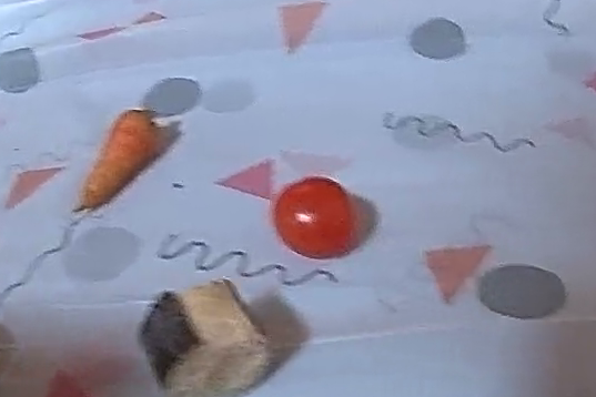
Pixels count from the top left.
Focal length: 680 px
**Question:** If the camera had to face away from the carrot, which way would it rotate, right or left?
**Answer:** Right.

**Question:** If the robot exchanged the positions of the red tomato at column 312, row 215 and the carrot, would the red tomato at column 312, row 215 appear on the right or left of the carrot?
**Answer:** Left.

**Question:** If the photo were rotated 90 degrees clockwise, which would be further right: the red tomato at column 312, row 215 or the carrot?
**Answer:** The carrot.

